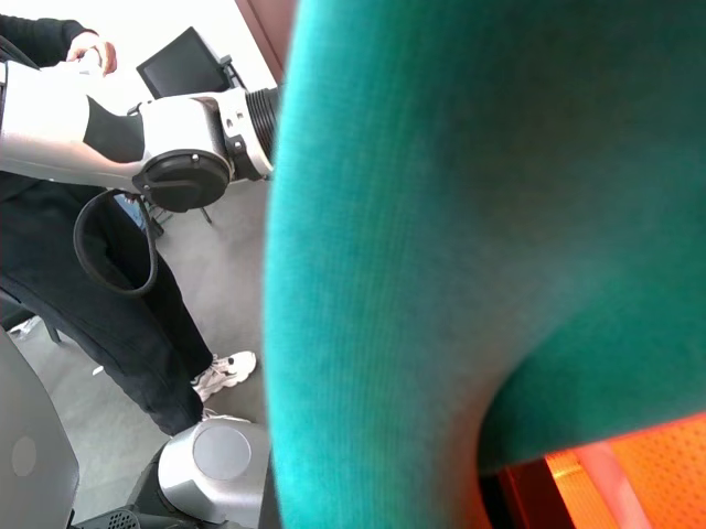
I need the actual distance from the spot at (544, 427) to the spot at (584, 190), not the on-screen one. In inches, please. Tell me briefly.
The distance separating the spot at (544, 427) and the spot at (584, 190) is roughly 1.3in.

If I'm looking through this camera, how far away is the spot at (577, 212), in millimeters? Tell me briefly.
The distance between the lens and the spot at (577, 212) is 49mm.

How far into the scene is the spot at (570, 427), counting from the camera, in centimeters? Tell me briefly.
The spot at (570, 427) appears at a camera distance of 6.0cm.

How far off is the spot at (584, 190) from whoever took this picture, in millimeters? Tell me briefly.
The spot at (584, 190) is at a depth of 48mm.

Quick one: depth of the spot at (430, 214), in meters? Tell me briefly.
The range from the camera to the spot at (430, 214) is 0.047m.

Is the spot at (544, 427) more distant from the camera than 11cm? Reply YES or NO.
NO.

